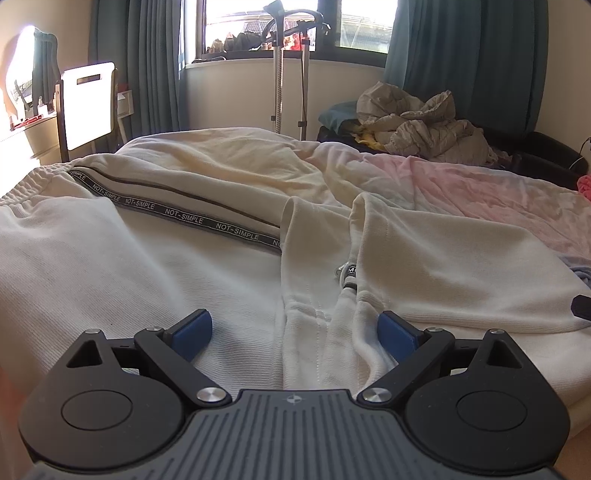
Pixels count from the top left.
Please identify which of point (338, 246) and the chair located at (87, 104) is nearest the camera. Answer in a sentence.
Answer: Point (338, 246) is nearer.
Work out how far the garment steamer stand located at (278, 70) is from the camera's viewpoint. Tell me briefly.
Answer: Looks like 1139 millimetres.
Which lies at a shorter distance from the camera: point (349, 89) or point (82, 351)? Answer in a sentence.
Answer: Point (82, 351) sits closer.
Point (453, 206) — depth? Answer in a sentence.
Answer: The camera is 398 millimetres from point (453, 206).
Need to know if point (371, 70) is further from the camera than point (266, 200).
Answer: yes
Based on this photo, what's the distance between the garment steamer stand located at (278, 70) and the chair located at (87, 104)? Tell me briefly.
Answer: 877 millimetres or so.
camera to point (488, 123) distance pls
Tell me briefly.
Answer: 1434 millimetres from the camera.
Can you measure point (338, 246) to point (82, 351)? Answer in a sentence.
Answer: I'd say 185 millimetres.
